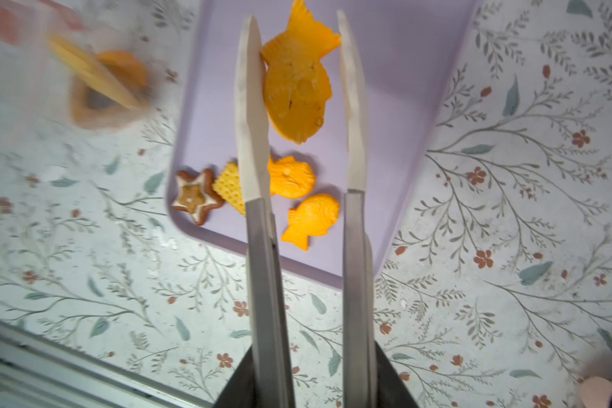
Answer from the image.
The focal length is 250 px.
Q1. side-to-side offset of the brown star cookie at (x=197, y=198) from fingertips
Tell me briefly.
A1. Approximately 112 millimeters to the left.

Q2. Figure out the three-component gripper-frame offset to the lavender tray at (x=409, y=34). Answer in a sentence.
A2. That's 81 millimeters to the right, 125 millimeters up and 197 millimeters forward.

Q3. Current distance from fingertips to the orange fish cookie at (x=314, y=217)? Tell me briefly.
A3. 140 millimeters, roughly.

Q4. Does the TCP fall short of the brown star cookie at (x=197, y=198) after 63 millimeters along its heading?
A4. yes

